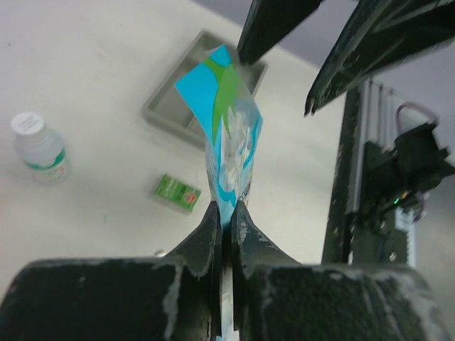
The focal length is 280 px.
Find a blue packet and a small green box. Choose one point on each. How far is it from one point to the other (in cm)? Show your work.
Blue packet: pixel (214, 90), depth ≈ 10.7 cm
Small green box: pixel (182, 195), depth ≈ 37.5 cm
Difference in the image plane ≈ 8.8 cm
Depth difference = 37.5 − 10.7 = 26.8 cm
Distance = √(difference in the image plane² + depth difference²) = √(8.8² + 26.8²) = 28.2 cm
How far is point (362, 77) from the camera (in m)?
0.126
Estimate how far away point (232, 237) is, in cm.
9.4
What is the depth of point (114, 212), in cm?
35.6
